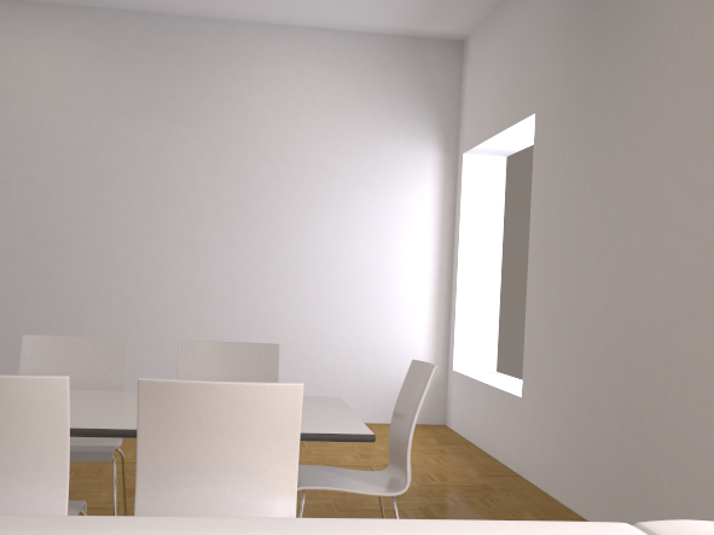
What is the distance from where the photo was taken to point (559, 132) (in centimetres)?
664

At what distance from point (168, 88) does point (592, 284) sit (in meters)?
4.94

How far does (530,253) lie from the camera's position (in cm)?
715

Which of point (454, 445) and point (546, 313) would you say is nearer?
point (546, 313)

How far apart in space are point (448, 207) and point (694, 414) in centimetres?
545

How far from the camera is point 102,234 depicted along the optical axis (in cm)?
940

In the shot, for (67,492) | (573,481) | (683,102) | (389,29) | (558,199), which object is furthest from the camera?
(389,29)

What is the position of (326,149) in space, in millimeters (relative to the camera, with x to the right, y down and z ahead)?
(-262, -1051, 9634)

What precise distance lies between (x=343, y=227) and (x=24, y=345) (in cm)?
486

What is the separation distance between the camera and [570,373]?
6164mm

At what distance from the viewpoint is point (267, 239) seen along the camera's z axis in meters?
9.57

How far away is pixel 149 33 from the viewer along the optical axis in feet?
31.1

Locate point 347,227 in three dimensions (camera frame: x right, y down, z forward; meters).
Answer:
(-0.08, -0.35, 9.64)

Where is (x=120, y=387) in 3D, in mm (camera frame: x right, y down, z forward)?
(-1091, 556, 5037)

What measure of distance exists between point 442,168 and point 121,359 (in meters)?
5.21

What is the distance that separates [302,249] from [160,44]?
214 centimetres

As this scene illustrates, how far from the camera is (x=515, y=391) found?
7598 mm

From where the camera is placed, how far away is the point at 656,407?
487 centimetres

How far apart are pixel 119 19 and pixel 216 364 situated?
17.0 feet

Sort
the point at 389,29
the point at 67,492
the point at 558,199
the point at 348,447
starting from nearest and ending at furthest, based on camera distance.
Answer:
1. the point at 67,492
2. the point at 558,199
3. the point at 348,447
4. the point at 389,29

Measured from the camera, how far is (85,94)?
9.41m

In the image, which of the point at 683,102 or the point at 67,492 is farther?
the point at 683,102

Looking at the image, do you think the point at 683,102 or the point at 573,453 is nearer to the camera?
the point at 683,102
